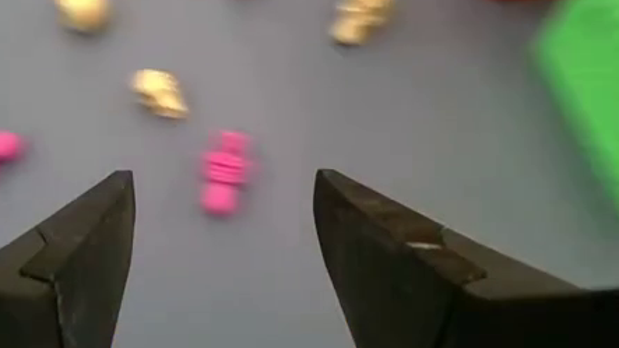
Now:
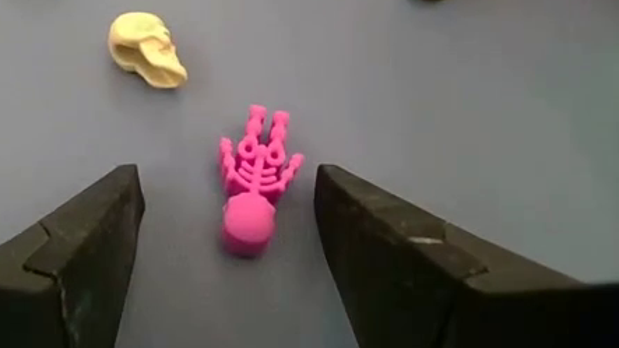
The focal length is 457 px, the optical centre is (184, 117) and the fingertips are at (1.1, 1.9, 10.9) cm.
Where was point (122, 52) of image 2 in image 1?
[143, 97]
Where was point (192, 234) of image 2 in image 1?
[188, 208]
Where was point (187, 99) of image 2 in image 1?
[187, 125]
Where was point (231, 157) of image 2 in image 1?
[210, 163]
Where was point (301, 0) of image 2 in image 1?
[261, 51]
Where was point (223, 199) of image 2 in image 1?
[206, 188]
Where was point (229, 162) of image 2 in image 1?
[210, 166]
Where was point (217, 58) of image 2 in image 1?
[205, 96]
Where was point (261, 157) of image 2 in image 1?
[228, 162]
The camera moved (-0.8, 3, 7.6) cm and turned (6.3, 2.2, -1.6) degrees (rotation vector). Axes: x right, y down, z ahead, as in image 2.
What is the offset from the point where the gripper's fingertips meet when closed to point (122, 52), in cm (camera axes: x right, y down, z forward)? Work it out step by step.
In image 1: (143, 97)
Lens distortion: small
Without the rotation = (143, 97) rotated by (-6.3, -2.2, 1.6) degrees = (125, 146)
Parallax in y = 146 - 52 = 94 px
Pixels from centre = 146 - 117 = 29 px
Depth = (focal length * move down - pixels from centre * move ahead) / parallax = (457 * 3 - 29 * 7.6) / 94 = (1371 - 220.4) / 94 = 1150.6 / 94 = 12.2 cm
Right of the camera = (x - centre x) * depth / focal length = (122 - 184) * 12.2 / 457 = -1.7 cm
Down from the camera = (y - centre y) * depth / focal length = (52 - 117) * 12.2 / 457 = -1.7 cm
From the fingertips = (right, down, depth) - fingertips = (-1.7, -1.7, 12.2) - (1.1, 1.9, 10.9) = (-2.8, -3.6, 1.3) cm
Between the fingers? no
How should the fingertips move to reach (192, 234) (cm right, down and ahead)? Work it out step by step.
In image 1: (188, 208)
Lens distortion: small
Without the rotation = (188, 208) rotated by (-6.3, -2.2, 1.6) degrees = (167, 262)
Parallax in y = 262 - 234 = 28 px
Pixels from centre = 262 - 117 = 145 px
Depth = (focal length * move down - pixels from centre * move ahead) / parallax = (457 * 3 - 145 * 7.6) / 28 = (1371 - 1102) / 28 = 269 / 28 = 9.6 cm
Right of the camera = (x - centre x) * depth / focal length = (192 - 184) * 9.6 / 457 = 0.2 cm
Down from the camera = (y - centre y) * depth / focal length = (234 - 117) * 9.6 / 457 = 2.5 cm
From the fingertips = (right, down, depth) - fingertips = (0.2, 2.5, 9.6) - (1.1, 1.9, 10.9) = (-0.9, 0.6, -1.3) cm
Between the fingers? yes
